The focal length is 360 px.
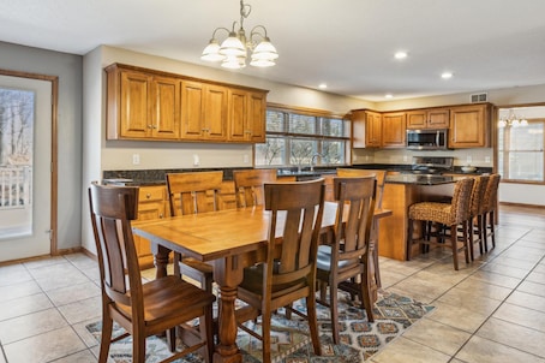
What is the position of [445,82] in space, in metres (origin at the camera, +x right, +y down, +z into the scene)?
(2.78, -1.60, 5.86)

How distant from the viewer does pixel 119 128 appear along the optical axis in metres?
3.77

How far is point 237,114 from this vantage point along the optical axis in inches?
192

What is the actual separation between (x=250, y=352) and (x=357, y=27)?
284 centimetres

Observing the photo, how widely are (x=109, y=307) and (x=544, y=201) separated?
9421 mm

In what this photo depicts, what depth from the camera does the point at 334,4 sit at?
280cm

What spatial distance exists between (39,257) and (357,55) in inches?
174

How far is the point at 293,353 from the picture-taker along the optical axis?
233 centimetres

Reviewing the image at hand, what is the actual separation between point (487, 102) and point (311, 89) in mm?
3047

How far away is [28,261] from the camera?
13.4 feet

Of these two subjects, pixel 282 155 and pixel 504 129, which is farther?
pixel 504 129

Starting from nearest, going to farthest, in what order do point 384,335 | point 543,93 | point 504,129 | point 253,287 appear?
point 253,287 → point 384,335 → point 543,93 → point 504,129

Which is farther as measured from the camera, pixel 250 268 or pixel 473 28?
pixel 473 28

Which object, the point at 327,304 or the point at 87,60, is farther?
the point at 87,60

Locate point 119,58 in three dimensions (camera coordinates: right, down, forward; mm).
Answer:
(-1747, -1406, 4003)

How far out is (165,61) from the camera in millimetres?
4401

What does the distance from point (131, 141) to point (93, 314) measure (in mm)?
2010

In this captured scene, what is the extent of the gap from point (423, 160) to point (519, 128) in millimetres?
3117

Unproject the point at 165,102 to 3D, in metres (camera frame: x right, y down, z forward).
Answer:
(-1.25, -0.92, 4.14)

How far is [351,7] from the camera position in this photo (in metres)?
2.88

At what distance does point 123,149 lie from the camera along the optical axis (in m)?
4.11

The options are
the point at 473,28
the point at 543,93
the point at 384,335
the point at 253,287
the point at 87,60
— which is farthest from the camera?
the point at 543,93

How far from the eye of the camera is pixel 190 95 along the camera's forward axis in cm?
435
